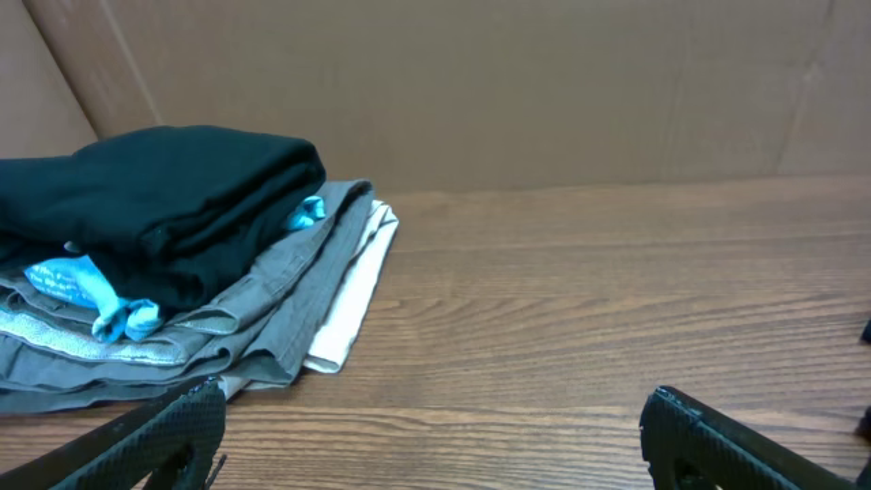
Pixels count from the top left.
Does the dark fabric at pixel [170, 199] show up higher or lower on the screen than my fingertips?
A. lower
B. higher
B
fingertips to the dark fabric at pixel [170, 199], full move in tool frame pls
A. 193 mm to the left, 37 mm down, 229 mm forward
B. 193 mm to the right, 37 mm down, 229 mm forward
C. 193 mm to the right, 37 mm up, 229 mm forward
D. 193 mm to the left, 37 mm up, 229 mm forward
A
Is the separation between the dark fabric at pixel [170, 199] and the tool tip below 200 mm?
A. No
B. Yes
A
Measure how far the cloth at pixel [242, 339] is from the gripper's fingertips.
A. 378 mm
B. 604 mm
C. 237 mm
C
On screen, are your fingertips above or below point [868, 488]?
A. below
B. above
B
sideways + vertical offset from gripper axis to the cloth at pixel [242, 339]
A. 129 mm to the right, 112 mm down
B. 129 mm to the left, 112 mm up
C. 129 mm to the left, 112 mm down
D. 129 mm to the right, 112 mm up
C
